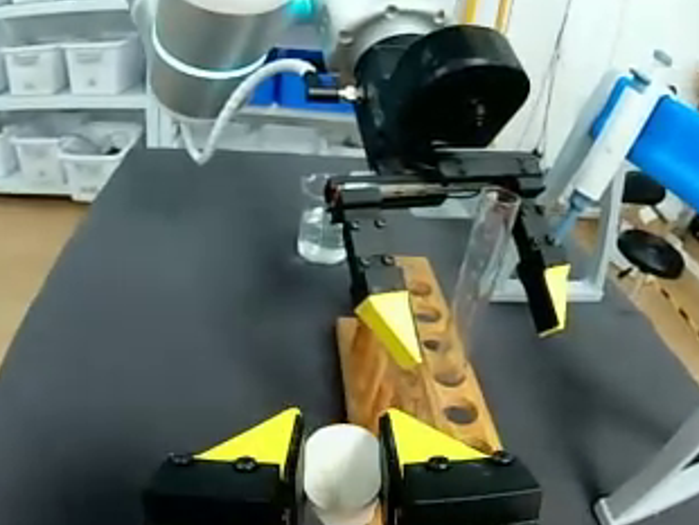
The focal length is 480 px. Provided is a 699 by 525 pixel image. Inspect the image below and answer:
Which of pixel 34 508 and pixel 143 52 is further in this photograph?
pixel 143 52

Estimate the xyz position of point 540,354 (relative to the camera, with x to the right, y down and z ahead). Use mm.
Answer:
(189, 93, 442)

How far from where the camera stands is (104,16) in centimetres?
189.2

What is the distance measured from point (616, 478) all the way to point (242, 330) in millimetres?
352

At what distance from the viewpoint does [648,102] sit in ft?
1.049

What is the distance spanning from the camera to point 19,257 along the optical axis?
159.0 cm

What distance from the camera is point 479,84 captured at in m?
0.211

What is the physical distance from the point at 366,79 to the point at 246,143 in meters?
1.972

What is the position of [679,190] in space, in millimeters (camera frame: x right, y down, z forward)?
(251, -52, 296)

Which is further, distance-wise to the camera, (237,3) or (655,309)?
(655,309)

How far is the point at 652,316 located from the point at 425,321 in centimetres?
207.5

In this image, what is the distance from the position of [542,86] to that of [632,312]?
231.7cm

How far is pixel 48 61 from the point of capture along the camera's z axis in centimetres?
157.4

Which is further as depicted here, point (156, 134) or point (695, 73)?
point (695, 73)

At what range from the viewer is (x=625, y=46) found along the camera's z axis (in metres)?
2.354

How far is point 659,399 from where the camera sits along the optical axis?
1.295ft

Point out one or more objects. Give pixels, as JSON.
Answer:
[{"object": "clear glass vessel", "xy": [321, 219]}, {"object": "rack", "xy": [427, 370]}, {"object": "small white stopper", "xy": [341, 476]}]

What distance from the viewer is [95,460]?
0.917 feet
